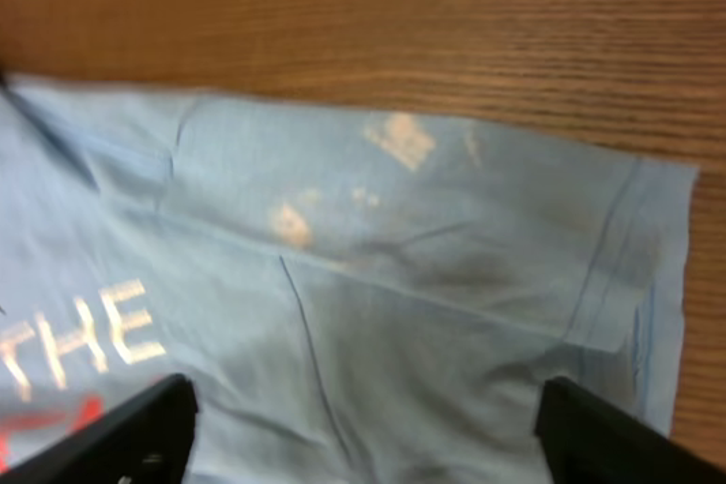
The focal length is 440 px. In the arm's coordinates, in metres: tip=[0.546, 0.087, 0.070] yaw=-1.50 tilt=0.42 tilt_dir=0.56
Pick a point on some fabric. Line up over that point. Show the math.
Fabric: pixel (375, 265)
Spot straight below the gripper: (408, 317)
Error right in the image ≈ -0.013 m
Error up in the image ≈ 0.020 m
Image right, in the arm's axes = (cos(yaw), sin(yaw)) = (cos(-1.50), sin(-1.50)) = (0.071, -0.997)
Image up, in the arm's axes = (-sin(yaw), cos(yaw)) = (0.997, 0.071)
Move = error right · image right + error up · image up = -0.013 · (0.071, -0.997) + 0.020 · (0.997, 0.071) = (0.019, 0.014) m
Goal = tip + move = (0.546, 0.087) + (0.019, 0.014) = (0.565, 0.101) m
Length of the move = √(0.019² + 0.014²) = 0.024 m
Lined up before the move (within 0.02 m)? 0.024 ≥ 0.02, so no
